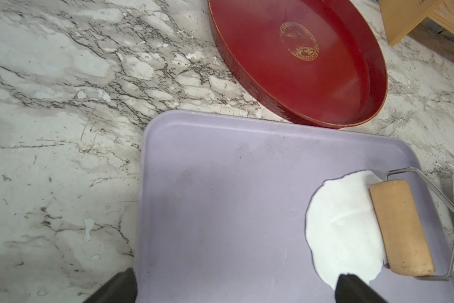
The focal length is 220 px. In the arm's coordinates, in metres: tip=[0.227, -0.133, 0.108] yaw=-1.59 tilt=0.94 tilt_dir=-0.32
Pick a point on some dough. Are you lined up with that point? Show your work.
Dough: at (342, 227)
Where the gripper would land if lowered vertically: (192, 274)
Offset right in the picture ≈ 0.167 m
Offset up in the picture ≈ 0.041 m
Picture right, in the arm's axes = (cos(yaw), sin(yaw)) = (cos(-1.59), sin(-1.59)) = (-0.019, -1.000)
Picture up, in the arm's axes = (-sin(yaw), cos(yaw)) = (1.000, -0.019)
Move = offset right · picture right + offset up · picture up = 0.167 · (-0.019, -1.000) + 0.041 · (1.000, -0.019) = (0.038, -0.168) m
Target = tip + move = (0.227, -0.133) + (0.038, -0.168) = (0.265, -0.301) m
Distance to move = √(0.038² + (-0.168)²) = 0.172 m
Lined up (within 0.02 m)? 0.172 ≥ 0.02, so no
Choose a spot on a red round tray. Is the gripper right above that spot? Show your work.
Red round tray: at (297, 44)
Where the gripper would land if lowered vertically: (192, 274)
Offset right in the picture ≈ 0.137 m
Offset up in the picture ≈ 0.293 m
Picture right, in the arm's axes = (cos(yaw), sin(yaw)) = (cos(-1.59), sin(-1.59)) = (-0.019, -1.000)
Picture up, in the arm's axes = (-sin(yaw), cos(yaw)) = (1.000, -0.019)
Move = offset right · picture right + offset up · picture up = 0.137 · (-0.019, -1.000) + 0.293 · (1.000, -0.019) = (0.290, -0.143) m
Target = tip + move = (0.227, -0.133) + (0.290, -0.143) = (0.517, -0.276) m
Distance to move = √(0.290² + (-0.143)²) = 0.323 m
Lined up (within 0.02 m)? 0.323 ≥ 0.02, so no
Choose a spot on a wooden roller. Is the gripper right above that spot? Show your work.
Wooden roller: at (406, 246)
Where the gripper would land if lowered vertically: (192, 274)
Offset right in the picture ≈ 0.227 m
Offset up in the picture ≈ 0.021 m
Picture right, in the arm's axes = (cos(yaw), sin(yaw)) = (cos(-1.59), sin(-1.59)) = (-0.019, -1.000)
Picture up, in the arm's axes = (-sin(yaw), cos(yaw)) = (1.000, -0.019)
Move = offset right · picture right + offset up · picture up = 0.227 · (-0.019, -1.000) + 0.021 · (1.000, -0.019) = (0.017, -0.227) m
Target = tip + move = (0.227, -0.133) + (0.017, -0.227) = (0.244, -0.360) m
Distance to move = √(0.017² + (-0.227)²) = 0.228 m
Lined up (within 0.02 m)? 0.228 ≥ 0.02, so no
